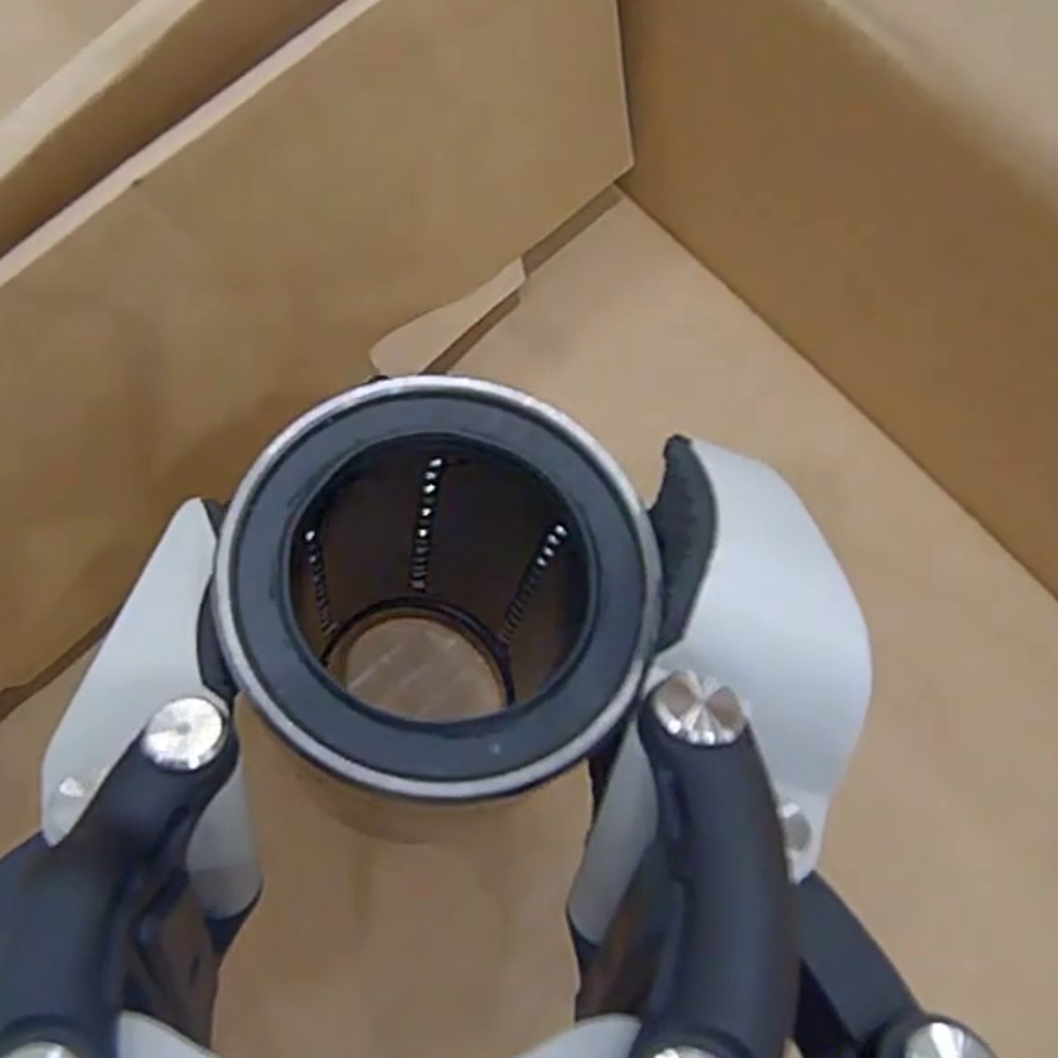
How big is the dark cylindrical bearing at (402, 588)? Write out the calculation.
Physical size ≈ 4.9 cm
Edges: (214, 588), (657, 588)
Size in the image = 657 - 214 = 443 px
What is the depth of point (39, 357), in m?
0.130
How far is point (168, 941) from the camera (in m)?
0.079
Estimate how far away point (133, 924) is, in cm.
7.5
